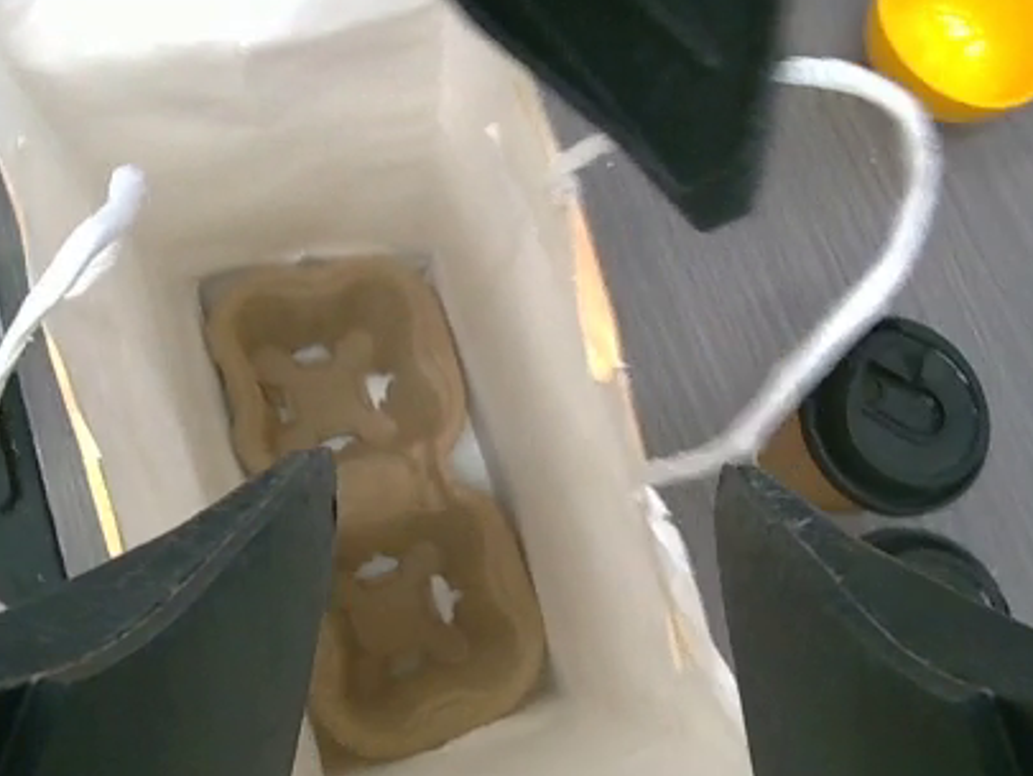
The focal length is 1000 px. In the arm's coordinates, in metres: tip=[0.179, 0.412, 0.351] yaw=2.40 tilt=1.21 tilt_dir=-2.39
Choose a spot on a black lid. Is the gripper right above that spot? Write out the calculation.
Black lid: pixel (896, 425)
Spot straight below the gripper: (391, 634)
Offset right in the image ≈ 0.202 m
Offset up in the image ≈ 0.083 m
Image right, in the arm's axes = (cos(yaw), sin(yaw)) = (cos(2.40), sin(2.40)) = (-0.737, 0.675)
Image up, in the arm's axes = (-sin(yaw), cos(yaw)) = (-0.675, -0.737)
Move = offset right × image right + offset up × image up = 0.202 × (-0.737, 0.675) + 0.083 × (-0.675, -0.737) = (-0.205, 0.075) m
Goal = tip + move = (0.179, 0.412) + (-0.205, 0.075) = (-0.026, 0.487) m
Length of the move = √((-0.205)² + 0.075²) = 0.218 m
Lined up (within 0.02 m)? 0.218 ≥ 0.02, so no
